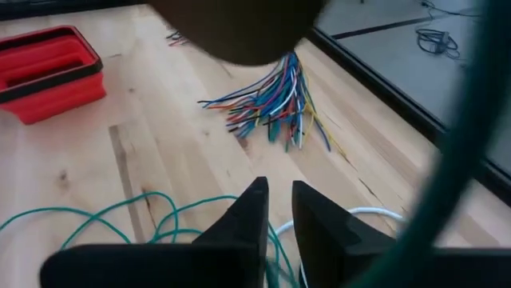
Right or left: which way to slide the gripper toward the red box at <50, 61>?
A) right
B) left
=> B)
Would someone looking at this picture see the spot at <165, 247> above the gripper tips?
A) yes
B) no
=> B)
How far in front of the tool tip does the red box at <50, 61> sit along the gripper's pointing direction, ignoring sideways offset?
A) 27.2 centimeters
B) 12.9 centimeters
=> A)
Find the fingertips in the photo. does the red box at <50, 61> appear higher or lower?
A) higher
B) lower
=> A)
